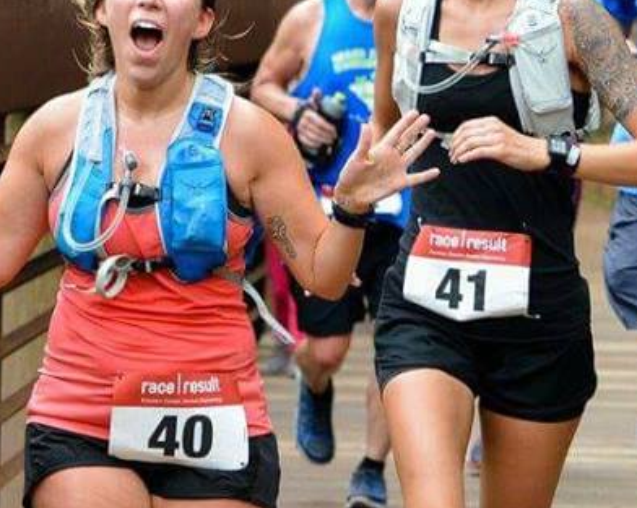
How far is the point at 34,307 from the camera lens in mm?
17786

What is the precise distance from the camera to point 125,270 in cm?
979

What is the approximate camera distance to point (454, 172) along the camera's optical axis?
11.1m

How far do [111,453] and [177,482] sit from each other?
16cm

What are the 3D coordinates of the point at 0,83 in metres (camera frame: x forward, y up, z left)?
(14.66, 0.42, 0.78)

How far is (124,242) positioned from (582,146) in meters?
1.39

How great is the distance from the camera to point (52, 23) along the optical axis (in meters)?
15.7

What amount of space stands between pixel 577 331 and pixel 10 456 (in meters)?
5.70

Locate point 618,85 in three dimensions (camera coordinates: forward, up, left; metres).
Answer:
(11.12, 0.32, -0.56)

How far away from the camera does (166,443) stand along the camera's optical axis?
9.75 meters

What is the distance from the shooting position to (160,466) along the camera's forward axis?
9.89 m

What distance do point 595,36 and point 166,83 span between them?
51.6 inches

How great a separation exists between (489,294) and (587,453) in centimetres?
1039

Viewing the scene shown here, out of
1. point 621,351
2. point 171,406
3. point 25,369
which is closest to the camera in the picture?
point 171,406

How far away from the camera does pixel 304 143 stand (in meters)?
18.0

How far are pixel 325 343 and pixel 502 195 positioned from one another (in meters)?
8.00

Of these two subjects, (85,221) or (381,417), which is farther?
(381,417)

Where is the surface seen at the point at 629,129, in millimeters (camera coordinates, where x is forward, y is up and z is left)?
(11276, 237, -590)

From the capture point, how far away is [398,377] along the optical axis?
1096 centimetres

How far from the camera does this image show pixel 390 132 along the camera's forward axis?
9934 mm

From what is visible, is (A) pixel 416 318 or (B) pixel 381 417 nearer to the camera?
(A) pixel 416 318

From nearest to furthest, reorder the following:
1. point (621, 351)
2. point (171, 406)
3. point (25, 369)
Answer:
point (171, 406) < point (25, 369) < point (621, 351)

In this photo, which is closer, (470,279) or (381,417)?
(470,279)
